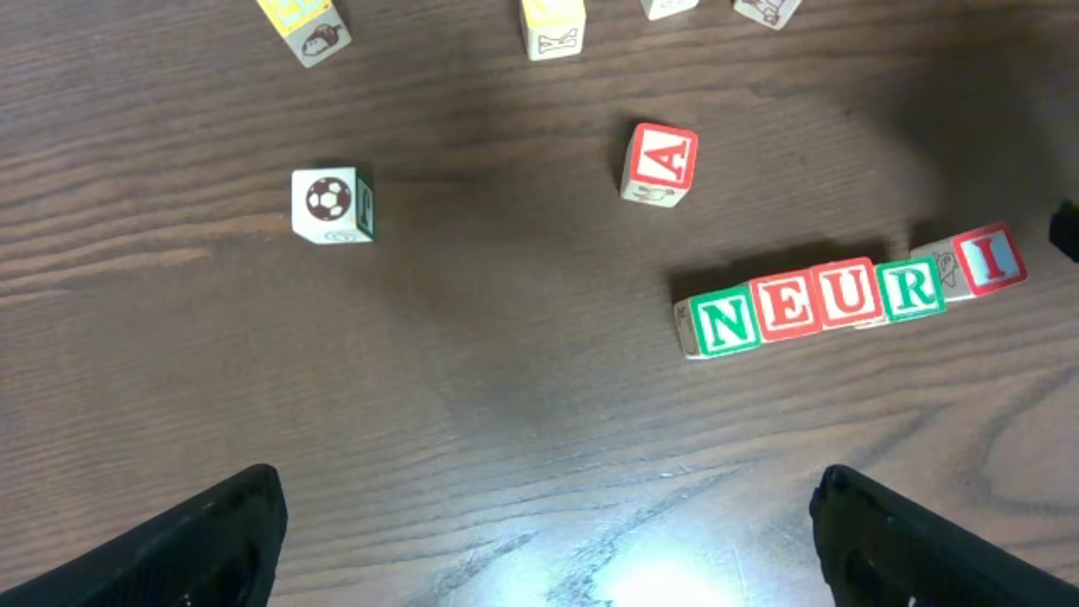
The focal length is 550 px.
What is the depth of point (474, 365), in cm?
27.7
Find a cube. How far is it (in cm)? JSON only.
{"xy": [331, 193], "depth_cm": 25.3}
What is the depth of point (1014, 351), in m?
0.283
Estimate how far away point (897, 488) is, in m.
0.274
